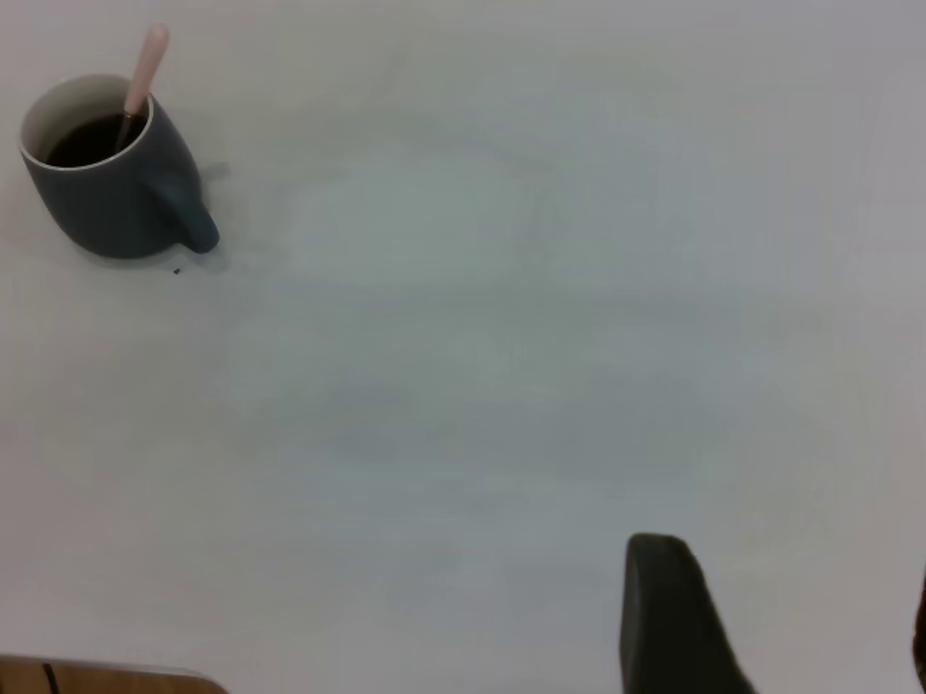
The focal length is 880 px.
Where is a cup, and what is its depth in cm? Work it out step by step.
Location: (109, 188)
Endpoints: (48, 210), (182, 142)
Size in the image = sqrt((182 - 48)**2 + (210 - 142)**2) = 150 px
Actual size ~ 9.3 cm
Depth = focal length * actual size / size in the image = 880 * 9.3 / 150 = 54.6 cm
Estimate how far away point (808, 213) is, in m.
0.591
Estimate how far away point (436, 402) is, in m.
0.531
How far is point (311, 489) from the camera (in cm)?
50.7
